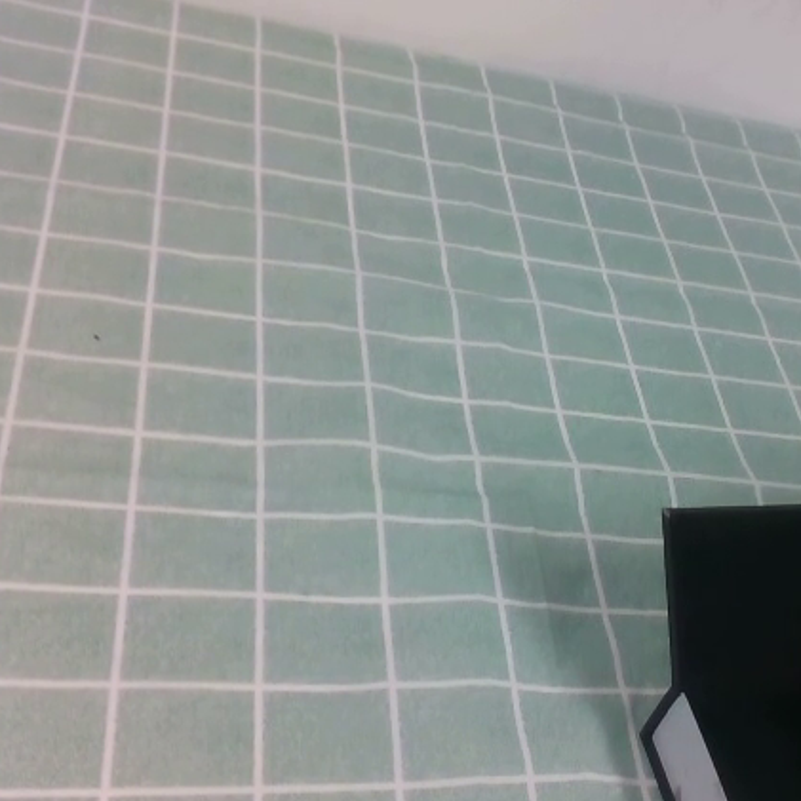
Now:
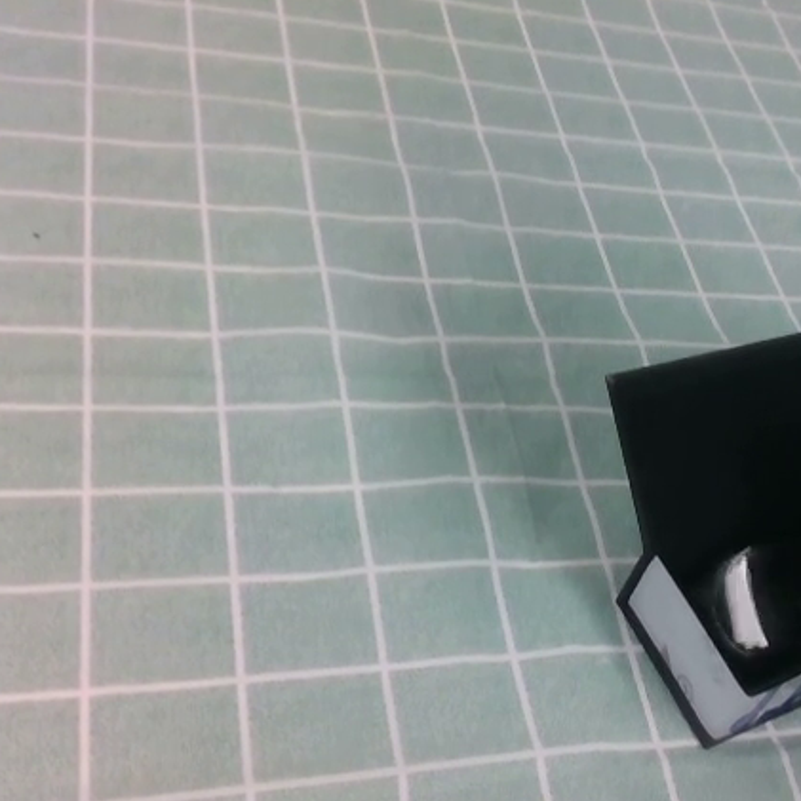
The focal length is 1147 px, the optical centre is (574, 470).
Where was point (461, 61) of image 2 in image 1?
[512, 195]
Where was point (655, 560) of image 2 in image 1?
[681, 696]
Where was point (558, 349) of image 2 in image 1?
[588, 475]
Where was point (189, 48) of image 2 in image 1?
[256, 168]
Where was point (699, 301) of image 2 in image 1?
[728, 437]
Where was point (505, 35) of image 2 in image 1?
[555, 173]
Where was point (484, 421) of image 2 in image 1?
[512, 543]
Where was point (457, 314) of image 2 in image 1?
[493, 436]
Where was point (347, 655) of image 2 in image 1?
[363, 770]
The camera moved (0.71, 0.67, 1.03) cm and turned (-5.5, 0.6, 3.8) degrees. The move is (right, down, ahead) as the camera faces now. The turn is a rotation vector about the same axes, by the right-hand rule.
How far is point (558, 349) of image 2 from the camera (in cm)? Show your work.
Same point in image 1: (588, 475)
Lens distortion: small
Without the rotation = (588, 475) rotated by (5.5, -0.6, -3.8) degrees = (573, 364)
Shift in x = 573 - 558 = 15 px
Pixels from centre = 573 - 574 = -1 px
Depth = (focal length * move right - pixels from centre * move ahead) / shift = (1147 * 0.71 - (-1) * 1.03) / 15 = (814.37 - (-1.03)) / 15 = 815.4 / 15 = 54.4 cm
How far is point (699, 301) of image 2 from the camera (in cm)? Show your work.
Same point in image 1: (728, 437)
Lens distortion: small
Without the rotation = (728, 437) rotated by (5.5, -0.6, -3.8) degrees = (711, 317)
Shift in y = 317 - 301 = 16 px
Pixels from centre = 317 - 470 = -153 px
Depth = (focal length * move down - pixels from centre * move ahead) / shift = (1147 * 0.67 - (-153) * 1.03) / 16 = (768.49 - (-157.59)) / 16 = 926.08 / 16 = 57.9 cm
